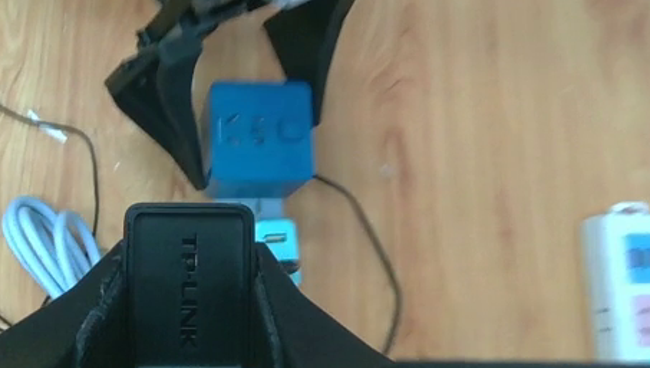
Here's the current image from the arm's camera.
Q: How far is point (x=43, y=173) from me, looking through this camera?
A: 39.6 cm
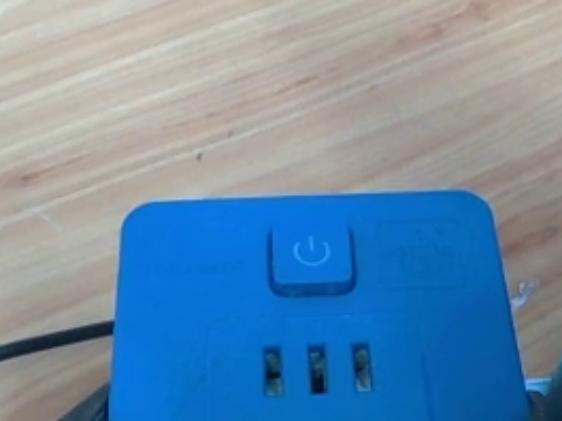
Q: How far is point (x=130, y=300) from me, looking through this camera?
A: 13.6 cm
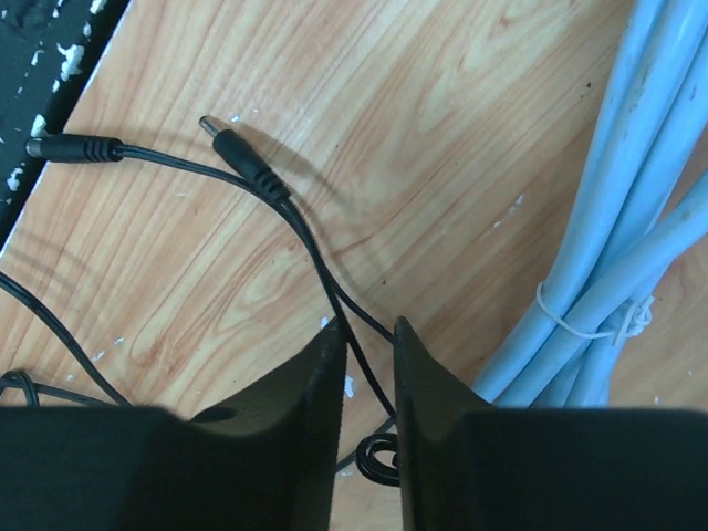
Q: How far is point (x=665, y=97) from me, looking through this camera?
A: 8.6 cm
